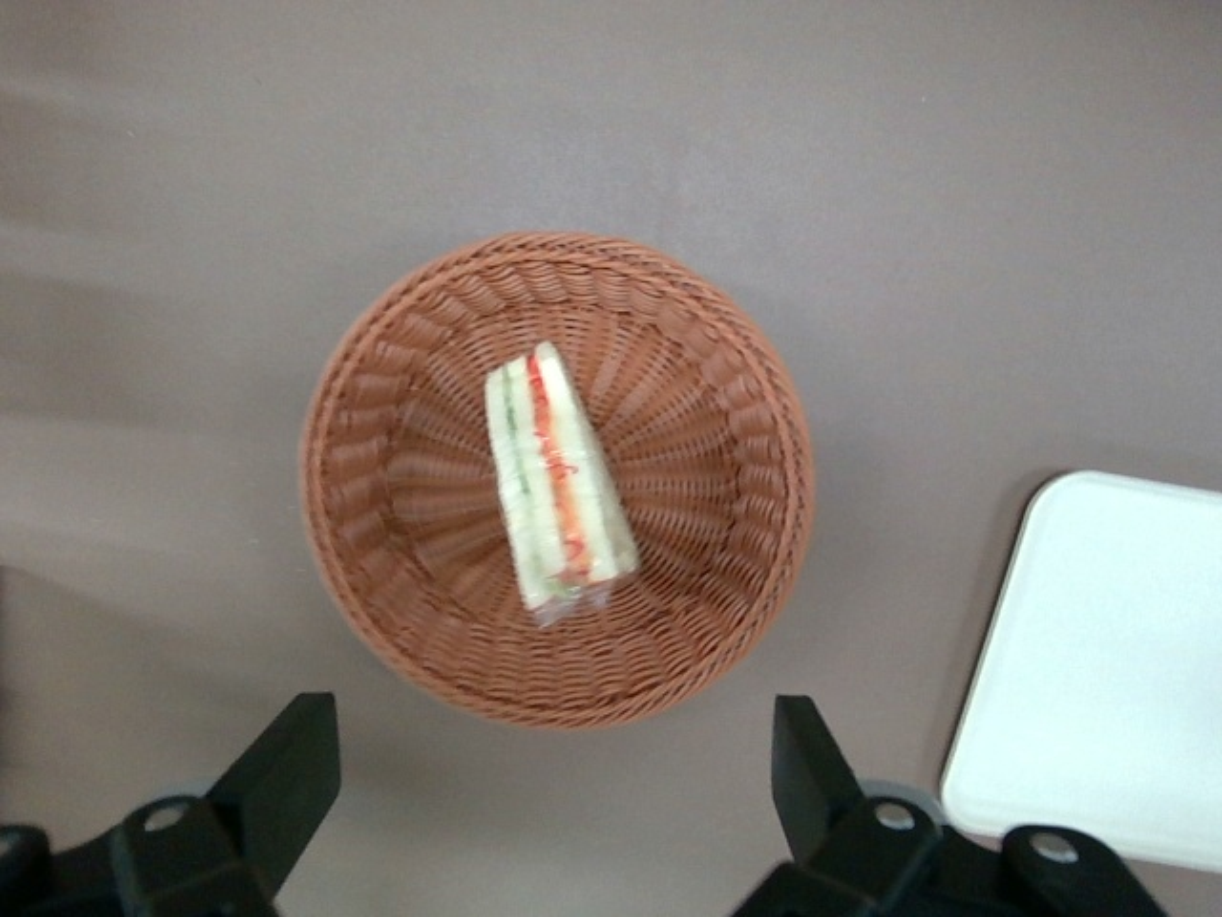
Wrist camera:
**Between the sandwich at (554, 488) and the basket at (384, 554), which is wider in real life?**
basket

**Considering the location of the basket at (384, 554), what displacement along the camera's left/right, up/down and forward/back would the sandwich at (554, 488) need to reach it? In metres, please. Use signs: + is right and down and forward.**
[-0.113, 0.044, 0.086]

